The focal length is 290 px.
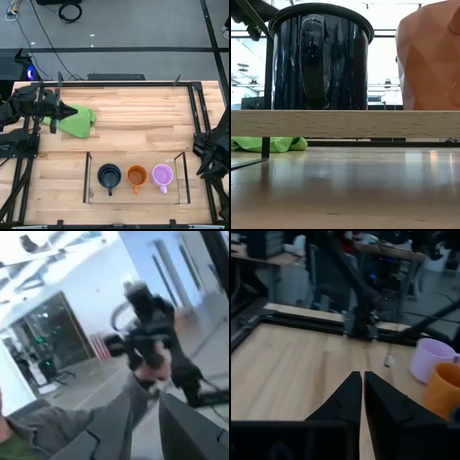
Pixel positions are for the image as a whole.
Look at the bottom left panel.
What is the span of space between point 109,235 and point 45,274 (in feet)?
4.60

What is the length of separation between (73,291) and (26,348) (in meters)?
1.43

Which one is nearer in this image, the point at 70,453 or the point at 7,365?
the point at 70,453

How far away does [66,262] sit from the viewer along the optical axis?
5.49 meters

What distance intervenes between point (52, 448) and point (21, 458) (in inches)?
3.45

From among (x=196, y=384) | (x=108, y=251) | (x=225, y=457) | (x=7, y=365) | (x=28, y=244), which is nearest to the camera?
(x=225, y=457)

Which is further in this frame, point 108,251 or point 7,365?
point 108,251

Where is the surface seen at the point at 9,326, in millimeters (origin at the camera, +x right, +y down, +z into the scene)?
(-2024, -357, 5635)

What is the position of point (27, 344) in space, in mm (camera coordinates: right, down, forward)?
(-1701, -14, 5692)

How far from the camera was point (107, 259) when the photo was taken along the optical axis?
214.00 inches

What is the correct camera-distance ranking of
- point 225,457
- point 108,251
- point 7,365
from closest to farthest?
point 225,457
point 7,365
point 108,251

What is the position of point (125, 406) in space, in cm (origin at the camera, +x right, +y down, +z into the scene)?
(0.3, 2.0, 9.1)

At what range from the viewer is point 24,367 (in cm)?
565.2

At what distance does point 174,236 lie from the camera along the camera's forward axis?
5.25m

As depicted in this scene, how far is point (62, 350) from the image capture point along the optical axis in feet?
19.01

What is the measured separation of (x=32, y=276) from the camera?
18.338 ft

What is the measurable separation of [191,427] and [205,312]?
5.23 meters

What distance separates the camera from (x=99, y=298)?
5.59 m

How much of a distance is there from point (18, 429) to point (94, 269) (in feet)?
16.23

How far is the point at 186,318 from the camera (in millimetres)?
5244

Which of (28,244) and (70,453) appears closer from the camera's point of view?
(70,453)

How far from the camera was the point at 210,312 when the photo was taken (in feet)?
16.15

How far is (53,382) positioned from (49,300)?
5.281 ft
